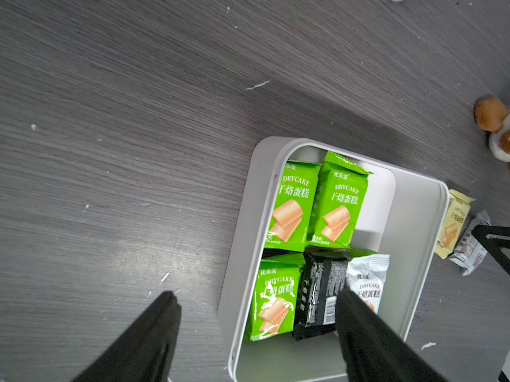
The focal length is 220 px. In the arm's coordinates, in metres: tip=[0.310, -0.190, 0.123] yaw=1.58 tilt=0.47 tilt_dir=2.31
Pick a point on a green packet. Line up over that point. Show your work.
Green packet: pixel (299, 181)
Going straight down, the gripper lands at: (205, 222)
Gap right in the image ≈ 0.071 m
Gap up in the image ≈ 0.035 m
Image right, in the arm's axes = (cos(yaw), sin(yaw)) = (cos(1.58), sin(1.58)) = (-0.009, 1.000)
Image up, in the arm's axes = (-sin(yaw), cos(yaw)) = (-1.000, -0.009)
Move = gap right · image right + gap up · image up = 0.071 · (-0.009, 1.000) + 0.035 · (-1.000, -0.009) = (-0.036, 0.071) m
Target = tip + move = (0.310, -0.190) + (-0.036, 0.071) = (0.274, -0.119) m
Distance to move = √((-0.036)² + 0.071²) = 0.080 m
Lined up already (within 0.02 m)? 0.080 ≥ 0.02, so no
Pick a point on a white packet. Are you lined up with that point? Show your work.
White packet: pixel (367, 267)
Going straight down, the gripper lands at: (205, 222)
Gap right in the image ≈ 0.158 m
Gap up in the image ≈ -0.054 m
Image right, in the arm's axes = (cos(yaw), sin(yaw)) = (cos(1.58), sin(1.58)) = (-0.009, 1.000)
Image up, in the arm's axes = (-sin(yaw), cos(yaw)) = (-1.000, -0.009)
Move = gap right · image right + gap up · image up = 0.158 · (-0.009, 1.000) + (-0.054) · (-1.000, -0.009) = (0.053, 0.158) m
Target = tip + move = (0.310, -0.190) + (0.053, 0.158) = (0.363, -0.032) m
Distance to move = √(0.053² + 0.158²) = 0.167 m
Lined up (within 0.02 m)? 0.167 ≥ 0.02, so no
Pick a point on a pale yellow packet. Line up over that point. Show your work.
Pale yellow packet: pixel (460, 201)
Going straight down, the gripper lands at: (205, 222)
Gap right in the image ≈ 0.328 m
Gap up in the image ≈ -0.008 m, after correcting for the viewing angle (in raw pixels, the point is above the landing spot)
Image right, in the arm's axes = (cos(yaw), sin(yaw)) = (cos(1.58), sin(1.58)) = (-0.009, 1.000)
Image up, in the arm's axes = (-sin(yaw), cos(yaw)) = (-1.000, -0.009)
Move = gap right · image right + gap up · image up = 0.328 · (-0.009, 1.000) + (-0.008) · (-1.000, -0.009) = (0.005, 0.328) m
Target = tip + move = (0.310, -0.190) + (0.005, 0.328) = (0.315, 0.138) m
Distance to move = √(0.005² + 0.328²) = 0.328 m
Lined up already (within 0.02 m)? 0.328 ≥ 0.02, so no
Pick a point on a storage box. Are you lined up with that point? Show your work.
Storage box: pixel (405, 203)
Going straight down, the gripper lands at: (205, 222)
Gap right in the image ≈ 0.215 m
Gap up in the image ≈ 0.002 m
Image right, in the arm's axes = (cos(yaw), sin(yaw)) = (cos(1.58), sin(1.58)) = (-0.009, 1.000)
Image up, in the arm's axes = (-sin(yaw), cos(yaw)) = (-1.000, -0.009)
Move = gap right · image right + gap up · image up = 0.215 · (-0.009, 1.000) + 0.002 · (-1.000, -0.009) = (-0.004, 0.215) m
Target = tip + move = (0.310, -0.190) + (-0.004, 0.215) = (0.306, 0.025) m
Distance to move = √((-0.004)² + 0.215²) = 0.215 m
Lined up (within 0.02 m)? 0.215 ≥ 0.02, so no
